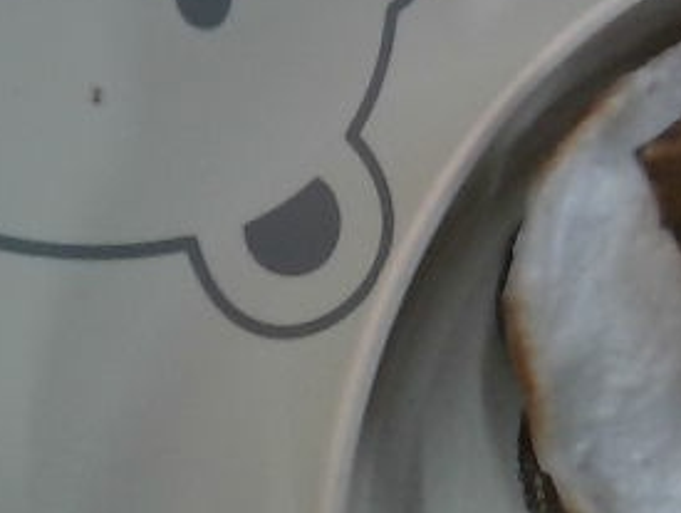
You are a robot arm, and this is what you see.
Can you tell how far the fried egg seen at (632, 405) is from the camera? Somewhere near 18.8 cm.
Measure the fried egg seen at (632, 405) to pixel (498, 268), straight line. 3.2 cm
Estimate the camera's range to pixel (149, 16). It's about 18.1 cm away.
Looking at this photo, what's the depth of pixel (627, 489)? The camera is 19.1 cm from pixel (627, 489).
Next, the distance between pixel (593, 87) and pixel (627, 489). The distance is about 6.9 cm.
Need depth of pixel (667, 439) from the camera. Roughly 18.8 cm.
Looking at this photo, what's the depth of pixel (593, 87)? Depth: 20.4 cm.
